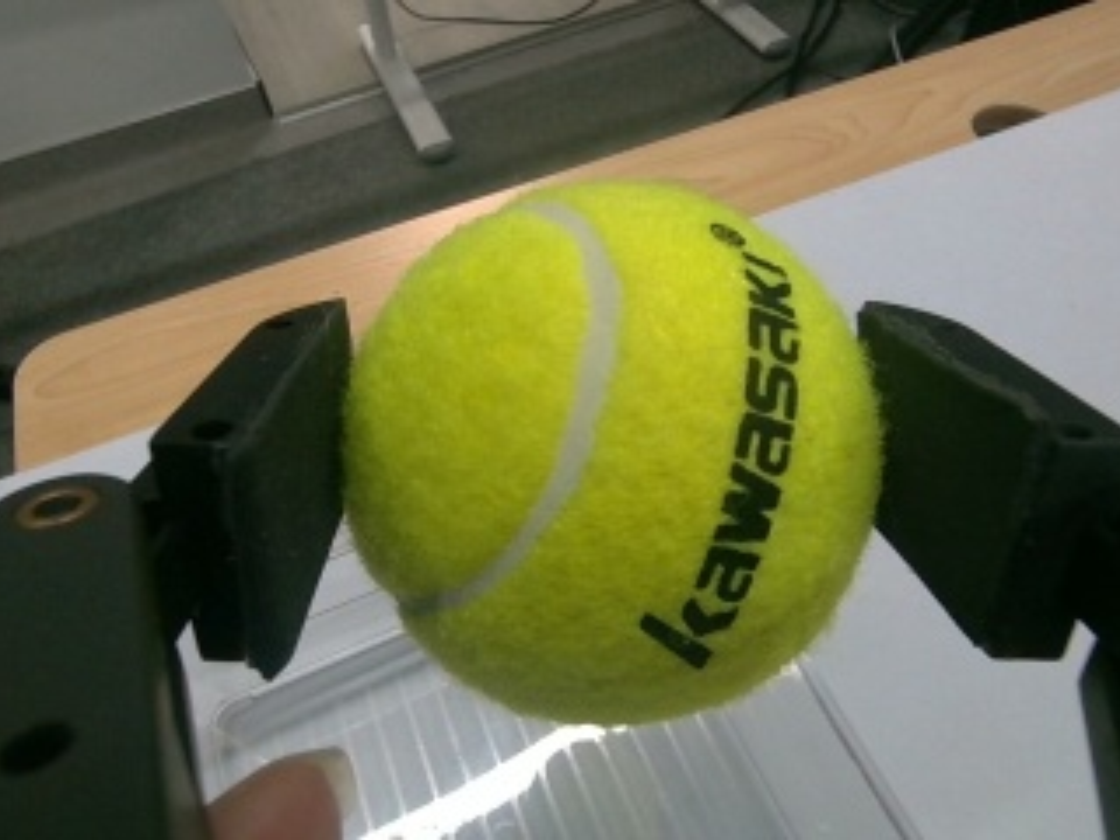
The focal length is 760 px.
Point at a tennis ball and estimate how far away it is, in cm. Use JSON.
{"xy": [610, 456], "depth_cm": 8.1}
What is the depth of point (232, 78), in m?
1.686
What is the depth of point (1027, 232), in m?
0.357
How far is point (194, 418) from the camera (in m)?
0.079
